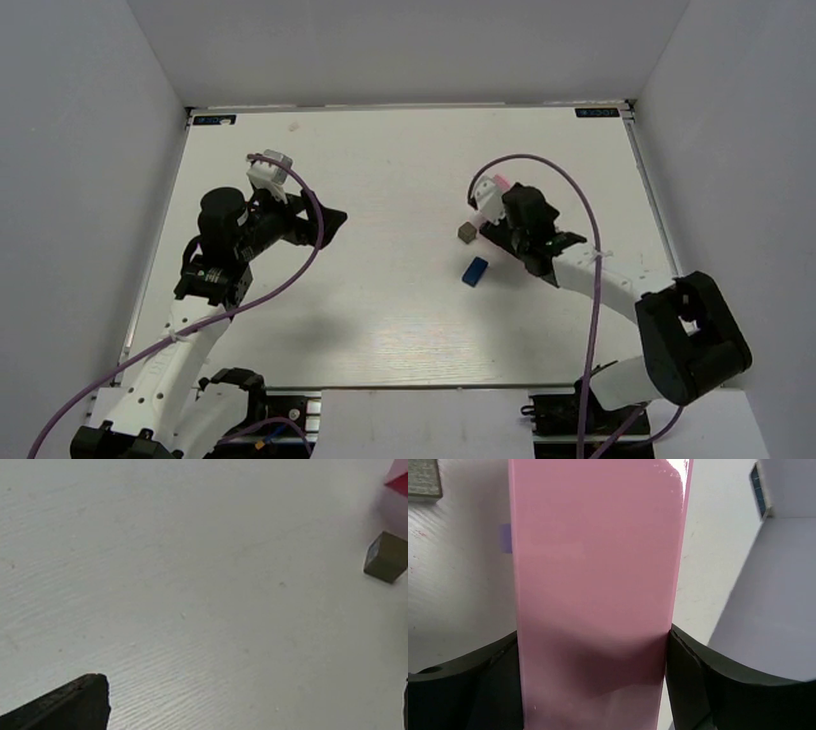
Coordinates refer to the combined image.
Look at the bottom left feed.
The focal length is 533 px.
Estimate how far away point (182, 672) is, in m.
0.385
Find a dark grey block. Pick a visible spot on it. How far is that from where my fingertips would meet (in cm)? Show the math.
Where the fingertips would meet: pixel (253, 688), depth ≈ 14.9 cm
Dark grey block: pixel (388, 555), depth ≈ 45.3 cm
Ahead = object depth - fingertip depth = 45.3 - 14.9 = 30.4 cm
Right of the fingertips ≈ 10.4 cm
Down from the fingertips ≈ -7.9 cm
Total distance = √(ahead² + right² + down²) = √(30.4² + 10.4² + (-7.9)²) = 33.1 cm
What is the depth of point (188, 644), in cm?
39.5
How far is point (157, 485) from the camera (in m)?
0.445
